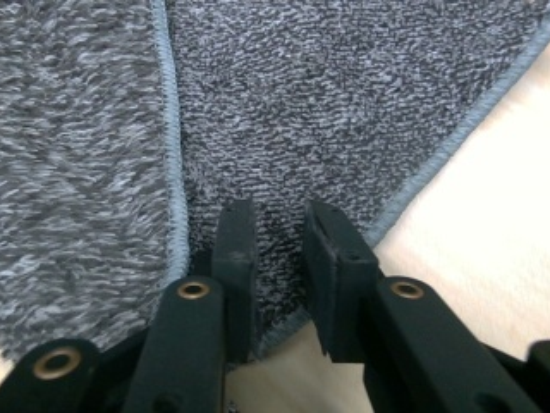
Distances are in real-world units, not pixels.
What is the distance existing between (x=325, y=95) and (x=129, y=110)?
0.055m

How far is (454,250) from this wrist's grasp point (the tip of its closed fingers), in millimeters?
54

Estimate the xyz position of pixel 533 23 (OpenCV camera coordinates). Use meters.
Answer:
(0.079, -0.056, 0.120)

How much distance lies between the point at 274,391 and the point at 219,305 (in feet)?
0.180

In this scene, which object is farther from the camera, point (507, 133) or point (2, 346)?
point (507, 133)

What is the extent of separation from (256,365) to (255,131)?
0.066 metres

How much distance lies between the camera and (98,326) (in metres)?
0.088

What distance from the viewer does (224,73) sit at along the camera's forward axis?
109mm

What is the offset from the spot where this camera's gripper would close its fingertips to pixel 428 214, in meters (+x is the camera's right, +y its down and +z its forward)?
(0.047, -0.006, 0.006)

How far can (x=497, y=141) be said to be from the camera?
0.125 metres

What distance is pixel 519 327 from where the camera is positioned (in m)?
0.111

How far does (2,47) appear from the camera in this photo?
110 mm

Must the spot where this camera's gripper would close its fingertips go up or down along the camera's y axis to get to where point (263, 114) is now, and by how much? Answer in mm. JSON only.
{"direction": "up", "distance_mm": 34}

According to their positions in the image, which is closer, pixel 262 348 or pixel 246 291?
pixel 246 291

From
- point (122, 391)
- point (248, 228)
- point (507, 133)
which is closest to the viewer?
point (122, 391)

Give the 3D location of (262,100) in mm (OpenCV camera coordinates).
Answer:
(-4, -30, 106)

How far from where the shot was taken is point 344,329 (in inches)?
2.92

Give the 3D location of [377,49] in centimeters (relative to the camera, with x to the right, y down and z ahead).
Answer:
(2.9, -4.6, 11.0)

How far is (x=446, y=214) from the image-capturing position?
0.390 feet

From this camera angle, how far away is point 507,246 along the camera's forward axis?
117mm

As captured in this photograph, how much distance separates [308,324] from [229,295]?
1.32 inches

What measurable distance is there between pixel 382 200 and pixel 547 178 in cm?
6.1

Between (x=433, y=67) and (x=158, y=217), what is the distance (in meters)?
0.087

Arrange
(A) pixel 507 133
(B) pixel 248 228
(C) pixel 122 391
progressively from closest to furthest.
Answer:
(C) pixel 122 391 < (B) pixel 248 228 < (A) pixel 507 133

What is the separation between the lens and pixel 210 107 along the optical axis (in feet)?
0.347

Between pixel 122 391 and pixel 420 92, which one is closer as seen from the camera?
pixel 122 391

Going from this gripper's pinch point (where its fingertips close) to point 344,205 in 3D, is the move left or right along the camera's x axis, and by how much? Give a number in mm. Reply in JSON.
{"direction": "right", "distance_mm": 18}
